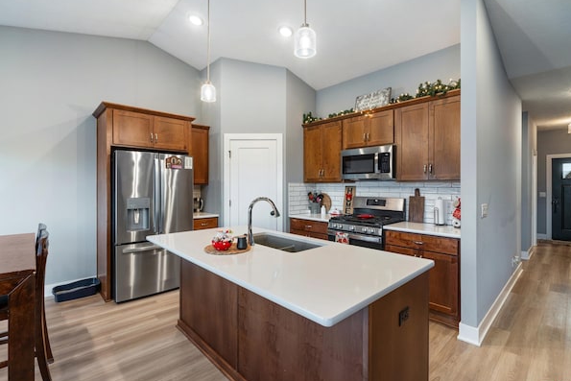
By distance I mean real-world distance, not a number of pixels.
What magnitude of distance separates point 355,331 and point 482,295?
1.87 metres

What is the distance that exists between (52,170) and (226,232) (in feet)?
9.38

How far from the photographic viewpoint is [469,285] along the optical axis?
2367mm

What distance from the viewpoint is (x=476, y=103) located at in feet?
7.51

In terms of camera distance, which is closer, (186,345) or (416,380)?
(416,380)

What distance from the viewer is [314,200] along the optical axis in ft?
15.0

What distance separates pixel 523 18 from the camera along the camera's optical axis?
2506 mm

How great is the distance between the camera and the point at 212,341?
7.25 ft

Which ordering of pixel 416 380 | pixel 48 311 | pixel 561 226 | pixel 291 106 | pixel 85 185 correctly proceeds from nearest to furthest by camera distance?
pixel 416 380 < pixel 48 311 < pixel 85 185 < pixel 291 106 < pixel 561 226

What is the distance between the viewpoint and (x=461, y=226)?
2.40m

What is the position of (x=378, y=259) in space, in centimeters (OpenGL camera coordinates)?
(54, -40, -167)

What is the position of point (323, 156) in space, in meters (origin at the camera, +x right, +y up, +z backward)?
(0.57, 0.50, -4.26)

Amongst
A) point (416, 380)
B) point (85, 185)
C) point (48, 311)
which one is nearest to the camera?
point (416, 380)

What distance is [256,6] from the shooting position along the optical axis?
3.16 m

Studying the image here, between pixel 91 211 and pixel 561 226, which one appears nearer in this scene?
pixel 91 211

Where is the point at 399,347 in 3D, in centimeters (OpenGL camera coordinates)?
(55, -76, -137)

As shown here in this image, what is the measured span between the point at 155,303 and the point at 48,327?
0.93 meters

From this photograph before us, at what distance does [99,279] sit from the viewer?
11.9 feet

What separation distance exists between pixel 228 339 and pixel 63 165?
10.1 ft

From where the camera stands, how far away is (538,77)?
130 inches

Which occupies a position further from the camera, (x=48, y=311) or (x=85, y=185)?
(x=85, y=185)

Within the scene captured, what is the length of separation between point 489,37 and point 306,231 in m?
2.94

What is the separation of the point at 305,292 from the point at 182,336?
6.19ft
